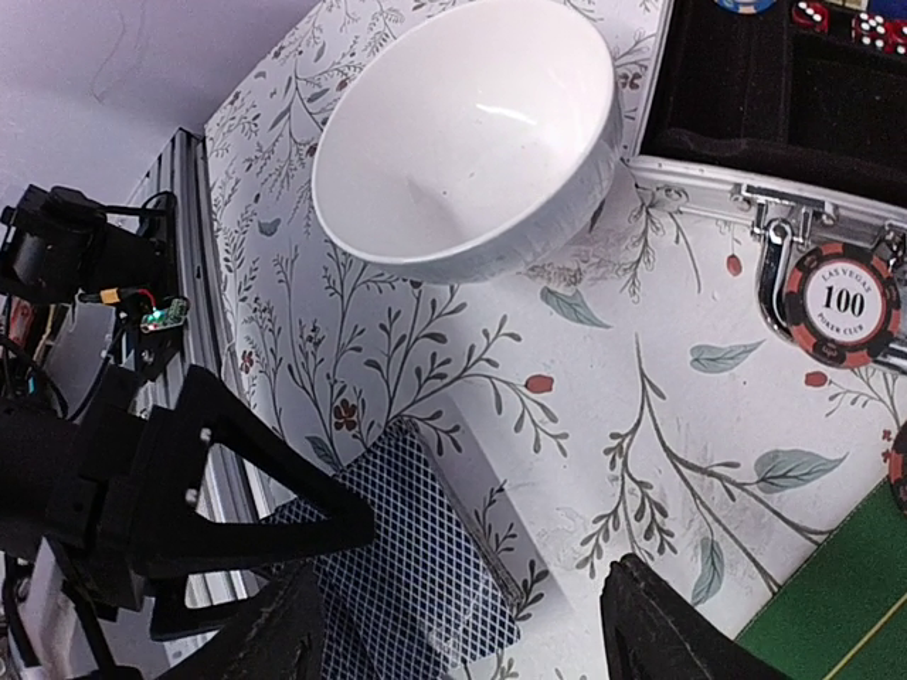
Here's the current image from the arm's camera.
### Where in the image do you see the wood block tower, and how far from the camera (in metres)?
I can't see the wood block tower here.

### Is there a white bowl in view?
yep

